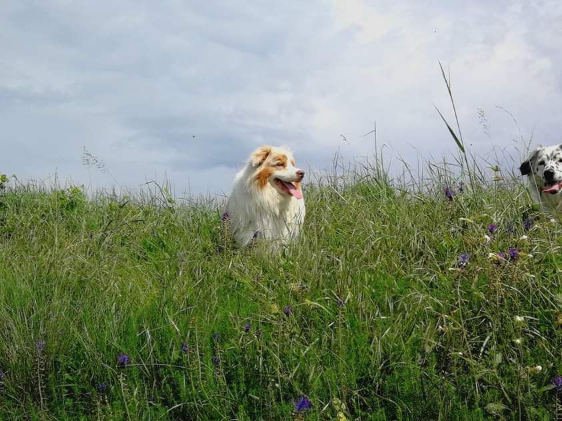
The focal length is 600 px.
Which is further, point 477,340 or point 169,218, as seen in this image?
point 169,218

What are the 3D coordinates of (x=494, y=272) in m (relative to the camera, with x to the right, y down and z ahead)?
(1.17, 0.34, 3.29)

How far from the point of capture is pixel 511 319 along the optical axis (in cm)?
340

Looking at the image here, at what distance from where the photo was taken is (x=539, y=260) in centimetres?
395

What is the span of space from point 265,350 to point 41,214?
541cm

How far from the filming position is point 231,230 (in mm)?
6410

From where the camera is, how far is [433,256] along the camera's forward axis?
4.43 metres

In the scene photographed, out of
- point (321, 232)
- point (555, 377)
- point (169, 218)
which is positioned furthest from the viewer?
point (169, 218)

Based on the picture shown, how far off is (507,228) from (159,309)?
101 inches

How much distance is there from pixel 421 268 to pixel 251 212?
2.62 meters

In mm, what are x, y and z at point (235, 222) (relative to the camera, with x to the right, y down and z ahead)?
(-486, 132, 6430)

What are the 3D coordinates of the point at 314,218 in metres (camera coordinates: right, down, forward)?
(0.34, 0.08, 6.12)

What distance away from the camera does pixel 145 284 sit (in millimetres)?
4852

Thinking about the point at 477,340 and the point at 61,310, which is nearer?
the point at 477,340

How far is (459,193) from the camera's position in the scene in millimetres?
5496

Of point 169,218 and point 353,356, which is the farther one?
point 169,218

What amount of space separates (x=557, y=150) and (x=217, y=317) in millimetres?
4053

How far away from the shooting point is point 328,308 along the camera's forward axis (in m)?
3.81

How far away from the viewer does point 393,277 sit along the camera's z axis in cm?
417

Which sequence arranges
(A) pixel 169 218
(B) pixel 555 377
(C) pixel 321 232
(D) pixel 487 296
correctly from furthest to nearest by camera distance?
(A) pixel 169 218 > (C) pixel 321 232 > (D) pixel 487 296 > (B) pixel 555 377

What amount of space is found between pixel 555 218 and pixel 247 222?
2.95 m

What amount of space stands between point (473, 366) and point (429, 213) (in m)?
2.40

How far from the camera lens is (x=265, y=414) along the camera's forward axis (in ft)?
9.78
